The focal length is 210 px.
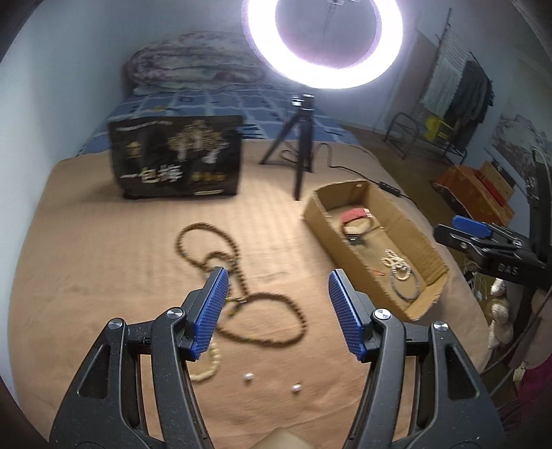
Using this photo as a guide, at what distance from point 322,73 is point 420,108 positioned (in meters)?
1.952

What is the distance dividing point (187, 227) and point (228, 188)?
104 mm

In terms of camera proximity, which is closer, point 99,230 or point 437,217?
point 99,230

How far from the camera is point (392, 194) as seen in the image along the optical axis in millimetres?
523

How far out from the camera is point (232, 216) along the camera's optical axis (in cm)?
35.4

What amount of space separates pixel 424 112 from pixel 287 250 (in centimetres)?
225.7

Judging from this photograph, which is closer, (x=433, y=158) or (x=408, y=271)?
(x=408, y=271)

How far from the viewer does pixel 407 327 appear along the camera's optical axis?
0.068m

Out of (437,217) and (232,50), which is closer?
(232,50)

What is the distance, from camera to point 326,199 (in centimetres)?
38.3

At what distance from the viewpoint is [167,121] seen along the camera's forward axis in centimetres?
27.1

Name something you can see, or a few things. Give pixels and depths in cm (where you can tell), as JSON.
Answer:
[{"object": "long brown bead necklace", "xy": [241, 276]}, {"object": "cardboard box", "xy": [428, 248], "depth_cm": 32.3}, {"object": "cream bead bracelet", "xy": [208, 365]}, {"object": "black printed bag", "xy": [175, 157], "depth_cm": 31.1}]

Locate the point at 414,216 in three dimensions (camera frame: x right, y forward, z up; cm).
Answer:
(36.9, 48.3, 0.6)

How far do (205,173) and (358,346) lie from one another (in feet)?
1.103

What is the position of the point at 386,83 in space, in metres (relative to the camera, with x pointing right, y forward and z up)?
(1.074, 1.566, 1.322)

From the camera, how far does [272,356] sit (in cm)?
21.5

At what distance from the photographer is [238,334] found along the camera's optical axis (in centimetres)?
22.6

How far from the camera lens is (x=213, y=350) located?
8.06 inches
